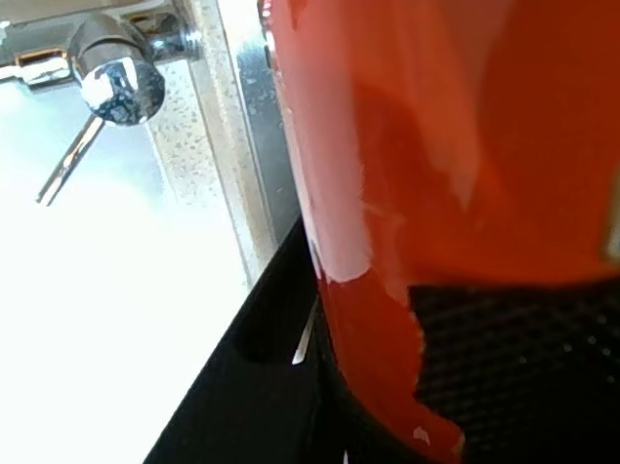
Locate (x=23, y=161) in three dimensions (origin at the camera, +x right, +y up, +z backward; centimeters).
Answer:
(-21.5, 5.6, -54.2)

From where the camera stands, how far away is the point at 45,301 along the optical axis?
0.630 m

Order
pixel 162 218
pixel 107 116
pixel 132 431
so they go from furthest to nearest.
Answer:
pixel 132 431 → pixel 162 218 → pixel 107 116

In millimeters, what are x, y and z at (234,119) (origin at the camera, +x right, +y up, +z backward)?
(-51, 82, -476)

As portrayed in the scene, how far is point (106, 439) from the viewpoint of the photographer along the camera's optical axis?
765mm

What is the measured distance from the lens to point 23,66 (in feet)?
1.422

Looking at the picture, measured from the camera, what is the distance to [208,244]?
0.649 meters

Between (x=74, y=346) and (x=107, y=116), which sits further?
(x=74, y=346)

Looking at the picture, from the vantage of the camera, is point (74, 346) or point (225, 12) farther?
point (74, 346)

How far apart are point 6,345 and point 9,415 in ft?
0.301

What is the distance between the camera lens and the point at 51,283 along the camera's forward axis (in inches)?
24.39

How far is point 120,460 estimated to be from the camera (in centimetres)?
79.2

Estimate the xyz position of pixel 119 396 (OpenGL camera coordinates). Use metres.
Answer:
(-0.194, -0.173, -0.732)

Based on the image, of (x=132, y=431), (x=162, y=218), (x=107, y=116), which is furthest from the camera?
(x=132, y=431)

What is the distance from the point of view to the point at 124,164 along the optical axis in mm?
570

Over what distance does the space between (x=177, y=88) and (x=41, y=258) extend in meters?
0.193

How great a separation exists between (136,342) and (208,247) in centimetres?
13.2

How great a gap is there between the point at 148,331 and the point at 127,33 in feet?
1.166

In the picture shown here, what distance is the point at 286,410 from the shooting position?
8.1cm

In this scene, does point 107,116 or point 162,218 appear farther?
point 162,218

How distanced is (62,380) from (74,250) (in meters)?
0.161

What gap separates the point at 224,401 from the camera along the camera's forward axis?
0.084 metres
